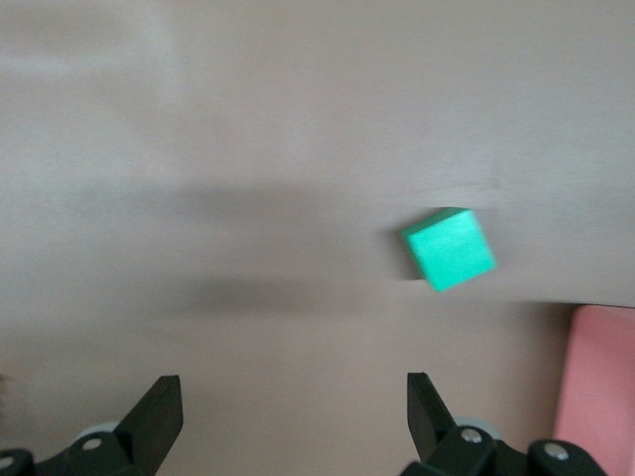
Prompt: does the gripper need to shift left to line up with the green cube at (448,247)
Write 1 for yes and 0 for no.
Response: 0

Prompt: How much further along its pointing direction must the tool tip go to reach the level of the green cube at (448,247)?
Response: 4.7 in

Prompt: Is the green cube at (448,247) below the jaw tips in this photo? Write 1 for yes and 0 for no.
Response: 0

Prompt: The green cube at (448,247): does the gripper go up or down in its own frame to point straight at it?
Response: up

